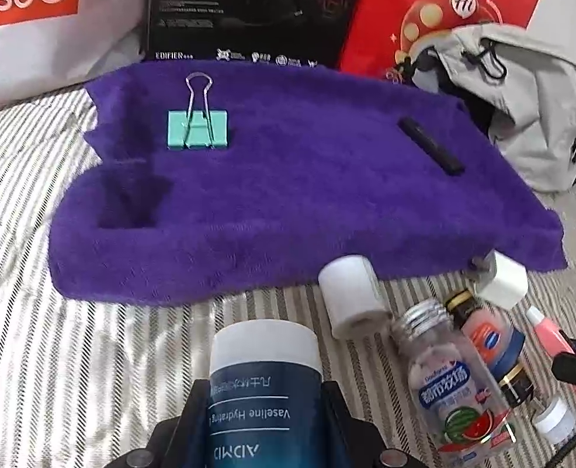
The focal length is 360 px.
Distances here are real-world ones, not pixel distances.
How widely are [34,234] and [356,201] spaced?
8.05 inches

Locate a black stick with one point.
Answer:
[430, 145]

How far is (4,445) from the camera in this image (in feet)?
0.31

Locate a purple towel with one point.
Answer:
[299,186]

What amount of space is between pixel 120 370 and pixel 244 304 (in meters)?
0.07

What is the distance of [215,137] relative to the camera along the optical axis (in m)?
0.24

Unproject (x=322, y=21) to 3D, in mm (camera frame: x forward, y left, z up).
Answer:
(339, -39, 232)

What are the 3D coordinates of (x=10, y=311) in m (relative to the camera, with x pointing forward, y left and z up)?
(0.138, 0.140, -0.033)

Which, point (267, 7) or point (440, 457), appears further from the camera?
point (267, 7)

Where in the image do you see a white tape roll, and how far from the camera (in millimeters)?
(353, 296), 157 millimeters

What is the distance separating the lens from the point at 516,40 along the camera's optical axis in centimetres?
27.1

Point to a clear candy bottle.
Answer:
(455, 395)

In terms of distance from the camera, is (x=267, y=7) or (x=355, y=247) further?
(x=267, y=7)

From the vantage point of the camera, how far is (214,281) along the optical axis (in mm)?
159

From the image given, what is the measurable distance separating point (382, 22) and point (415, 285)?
29.3cm

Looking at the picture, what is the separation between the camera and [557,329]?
17.0cm

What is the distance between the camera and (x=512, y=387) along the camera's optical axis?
0.524ft

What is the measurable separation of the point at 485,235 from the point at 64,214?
23.0 centimetres

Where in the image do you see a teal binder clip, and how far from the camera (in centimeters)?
(198, 128), 23.9 centimeters

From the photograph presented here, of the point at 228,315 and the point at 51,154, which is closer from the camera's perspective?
the point at 228,315

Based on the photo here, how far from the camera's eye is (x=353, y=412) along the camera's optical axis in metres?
0.14

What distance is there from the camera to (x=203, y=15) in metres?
0.31
